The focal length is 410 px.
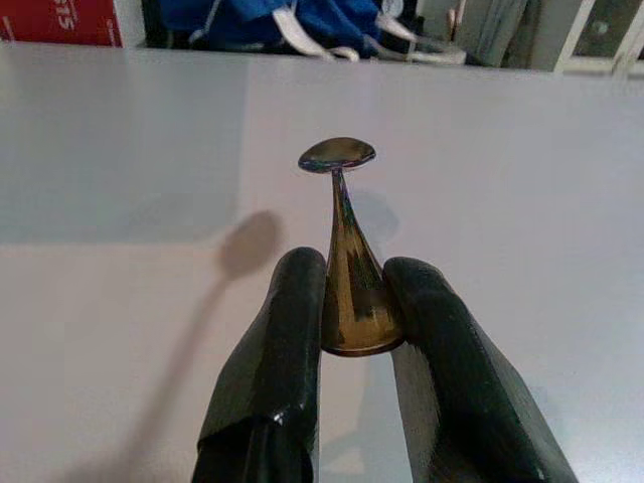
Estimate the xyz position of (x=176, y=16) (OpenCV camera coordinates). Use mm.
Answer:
(-220, -331, 597)

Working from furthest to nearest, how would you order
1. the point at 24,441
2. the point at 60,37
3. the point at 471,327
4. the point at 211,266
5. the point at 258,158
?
the point at 60,37
the point at 258,158
the point at 211,266
the point at 24,441
the point at 471,327

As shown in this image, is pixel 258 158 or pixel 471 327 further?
pixel 258 158

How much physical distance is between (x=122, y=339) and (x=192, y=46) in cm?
56.4

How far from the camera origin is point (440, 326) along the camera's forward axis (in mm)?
71

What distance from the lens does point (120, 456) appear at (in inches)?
5.27

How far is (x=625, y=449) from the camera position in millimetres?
147

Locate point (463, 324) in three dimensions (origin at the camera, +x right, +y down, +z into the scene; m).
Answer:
(0.024, 0.015, 0.071)

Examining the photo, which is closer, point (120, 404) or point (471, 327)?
point (471, 327)

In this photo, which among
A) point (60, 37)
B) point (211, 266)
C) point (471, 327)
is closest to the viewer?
point (471, 327)

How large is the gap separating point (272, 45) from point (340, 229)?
0.58 m

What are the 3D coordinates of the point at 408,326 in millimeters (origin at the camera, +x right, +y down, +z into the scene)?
(16, 17, 79)

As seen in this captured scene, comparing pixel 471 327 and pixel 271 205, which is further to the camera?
pixel 271 205

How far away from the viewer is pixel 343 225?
11.5 cm

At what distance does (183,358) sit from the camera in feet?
0.54

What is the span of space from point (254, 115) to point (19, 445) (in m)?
0.30

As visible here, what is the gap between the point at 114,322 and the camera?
0.579ft

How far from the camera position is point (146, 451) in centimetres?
13.6

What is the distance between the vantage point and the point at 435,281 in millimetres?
84

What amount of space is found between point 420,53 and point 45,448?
0.67 meters

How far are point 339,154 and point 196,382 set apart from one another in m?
0.10

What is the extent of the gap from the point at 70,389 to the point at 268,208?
141 millimetres

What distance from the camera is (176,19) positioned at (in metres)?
0.60
